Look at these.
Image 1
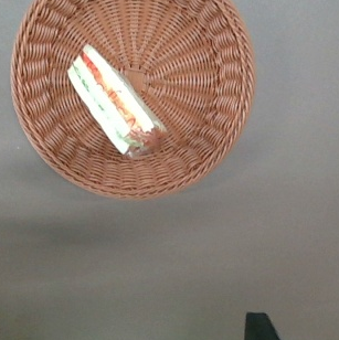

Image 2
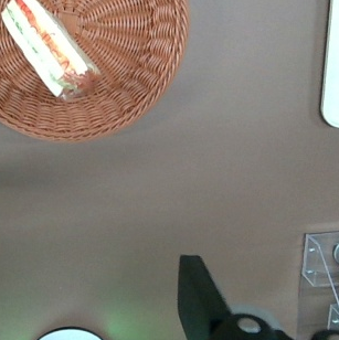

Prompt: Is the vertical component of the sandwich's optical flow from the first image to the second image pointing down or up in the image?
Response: up

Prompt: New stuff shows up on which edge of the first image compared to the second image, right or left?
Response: left

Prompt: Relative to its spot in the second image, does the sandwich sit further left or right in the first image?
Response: right

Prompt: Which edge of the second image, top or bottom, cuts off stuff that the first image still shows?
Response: top

